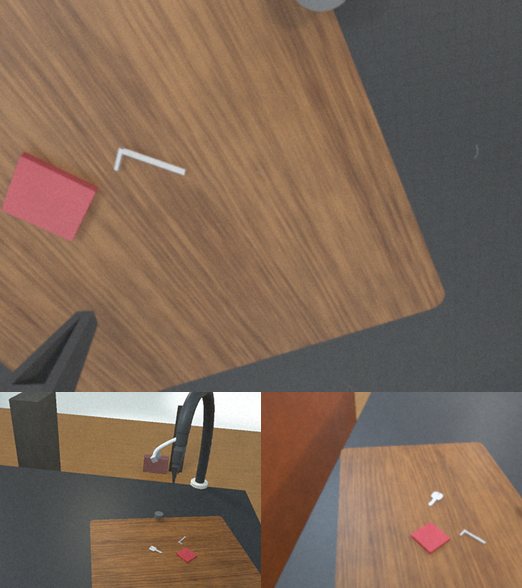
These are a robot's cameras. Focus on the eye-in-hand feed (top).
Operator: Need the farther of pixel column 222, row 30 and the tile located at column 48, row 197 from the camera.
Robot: That would be the tile located at column 48, row 197.
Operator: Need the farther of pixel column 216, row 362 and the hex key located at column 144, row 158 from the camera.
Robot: That would be pixel column 216, row 362.
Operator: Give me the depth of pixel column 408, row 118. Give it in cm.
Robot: 30 cm or so.
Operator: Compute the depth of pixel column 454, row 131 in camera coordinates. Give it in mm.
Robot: 300 mm.
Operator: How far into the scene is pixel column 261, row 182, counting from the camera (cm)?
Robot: Its depth is about 33 cm.
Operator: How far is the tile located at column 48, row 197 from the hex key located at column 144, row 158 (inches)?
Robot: My estimate is 3 in.
